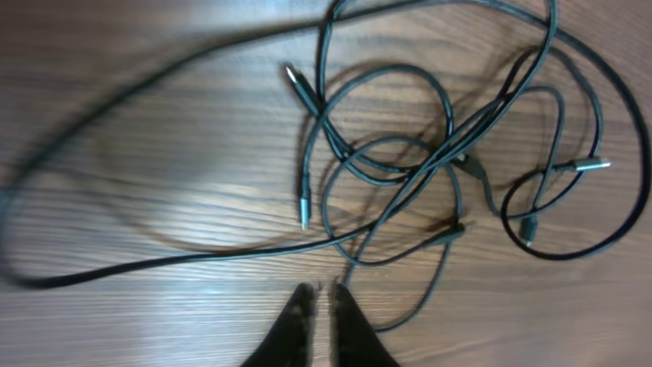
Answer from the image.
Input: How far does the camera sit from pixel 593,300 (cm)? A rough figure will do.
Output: 45
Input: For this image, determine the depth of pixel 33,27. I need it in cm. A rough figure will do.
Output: 14
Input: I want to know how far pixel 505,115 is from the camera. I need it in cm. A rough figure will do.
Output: 25
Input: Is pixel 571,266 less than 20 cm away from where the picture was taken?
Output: no
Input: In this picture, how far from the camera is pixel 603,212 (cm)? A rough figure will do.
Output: 36
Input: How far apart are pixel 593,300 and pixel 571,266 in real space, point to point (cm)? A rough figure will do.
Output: 12
